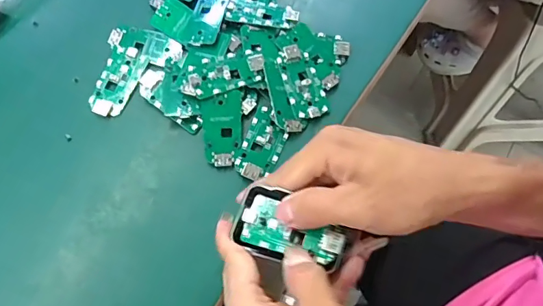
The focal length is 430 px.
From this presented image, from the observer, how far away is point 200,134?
34.9cm

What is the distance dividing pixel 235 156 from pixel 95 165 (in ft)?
0.366

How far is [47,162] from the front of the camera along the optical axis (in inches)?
13.54

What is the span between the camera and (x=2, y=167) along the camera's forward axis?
1.130 ft

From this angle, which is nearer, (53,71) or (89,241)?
(89,241)

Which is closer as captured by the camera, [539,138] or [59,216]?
[59,216]

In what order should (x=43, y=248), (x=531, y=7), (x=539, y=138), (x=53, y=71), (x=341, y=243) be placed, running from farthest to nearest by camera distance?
(x=539, y=138) → (x=531, y=7) → (x=53, y=71) → (x=43, y=248) → (x=341, y=243)

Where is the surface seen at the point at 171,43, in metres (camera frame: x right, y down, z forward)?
(-0.088, -0.096, 0.379)

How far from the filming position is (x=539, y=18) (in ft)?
2.415

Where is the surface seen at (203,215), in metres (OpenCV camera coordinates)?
(-0.051, 0.047, 0.326)

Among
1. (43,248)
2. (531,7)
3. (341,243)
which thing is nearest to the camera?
(341,243)

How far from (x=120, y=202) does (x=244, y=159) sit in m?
0.100

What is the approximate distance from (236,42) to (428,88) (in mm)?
926

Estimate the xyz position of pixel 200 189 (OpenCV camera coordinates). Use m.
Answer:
(-0.055, 0.028, 0.334)

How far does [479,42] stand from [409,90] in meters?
0.272

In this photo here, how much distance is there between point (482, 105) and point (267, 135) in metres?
0.742

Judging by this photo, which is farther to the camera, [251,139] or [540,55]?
[540,55]

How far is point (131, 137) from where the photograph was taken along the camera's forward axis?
0.351 metres

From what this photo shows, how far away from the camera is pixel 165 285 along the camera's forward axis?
1.019 feet

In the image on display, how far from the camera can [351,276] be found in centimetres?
26.3

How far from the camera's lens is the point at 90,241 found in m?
0.320

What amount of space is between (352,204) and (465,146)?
2.917 ft

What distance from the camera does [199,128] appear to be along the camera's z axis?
0.352 metres
